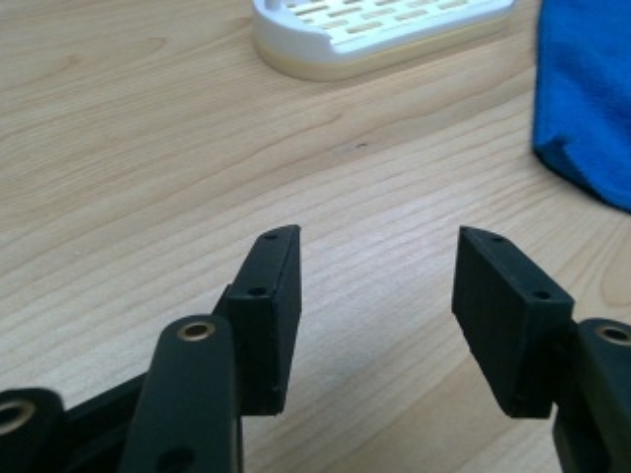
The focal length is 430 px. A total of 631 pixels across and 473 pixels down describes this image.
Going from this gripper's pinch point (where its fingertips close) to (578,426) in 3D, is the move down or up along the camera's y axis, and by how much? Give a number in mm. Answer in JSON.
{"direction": "down", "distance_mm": 28}

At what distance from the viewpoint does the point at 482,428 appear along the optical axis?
12.3 centimetres

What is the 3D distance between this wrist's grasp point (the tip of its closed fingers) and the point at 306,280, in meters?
0.044

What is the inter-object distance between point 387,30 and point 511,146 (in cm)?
8.6

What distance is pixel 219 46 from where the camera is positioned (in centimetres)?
22.6

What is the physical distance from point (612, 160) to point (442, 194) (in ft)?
0.285

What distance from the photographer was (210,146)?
18.2 centimetres

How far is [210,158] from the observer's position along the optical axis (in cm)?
17.8

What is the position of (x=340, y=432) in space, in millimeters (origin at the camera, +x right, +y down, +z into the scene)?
(7, 56, 121)

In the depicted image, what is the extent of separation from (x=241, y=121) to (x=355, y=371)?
12.0 cm

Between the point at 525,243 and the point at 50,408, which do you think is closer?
the point at 50,408

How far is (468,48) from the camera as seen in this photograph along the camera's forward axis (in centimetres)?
23.9

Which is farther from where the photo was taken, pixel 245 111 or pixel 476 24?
pixel 476 24

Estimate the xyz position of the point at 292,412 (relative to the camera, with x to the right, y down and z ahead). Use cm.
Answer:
(-0.6, 5.1, 12.3)

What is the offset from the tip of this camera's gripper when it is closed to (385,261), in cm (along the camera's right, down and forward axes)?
(1.0, 0.7, 4.3)

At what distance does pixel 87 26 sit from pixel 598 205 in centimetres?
26.4

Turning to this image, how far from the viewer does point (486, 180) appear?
18.0cm

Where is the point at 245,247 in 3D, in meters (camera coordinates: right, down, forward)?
(-0.025, 0.004, 0.155)

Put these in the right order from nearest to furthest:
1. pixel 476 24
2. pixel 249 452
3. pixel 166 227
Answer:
pixel 249 452 → pixel 166 227 → pixel 476 24

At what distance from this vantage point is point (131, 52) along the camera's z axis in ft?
0.717

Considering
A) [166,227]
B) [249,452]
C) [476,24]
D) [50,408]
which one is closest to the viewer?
[50,408]

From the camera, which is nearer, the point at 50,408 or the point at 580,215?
the point at 50,408

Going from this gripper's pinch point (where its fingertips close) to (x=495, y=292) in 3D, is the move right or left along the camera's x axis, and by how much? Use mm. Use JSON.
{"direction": "right", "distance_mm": 19}

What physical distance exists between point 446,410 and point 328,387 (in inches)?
1.42

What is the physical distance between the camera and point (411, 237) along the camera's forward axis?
161mm

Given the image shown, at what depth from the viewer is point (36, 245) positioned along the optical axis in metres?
0.150

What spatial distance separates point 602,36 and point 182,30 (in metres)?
0.251
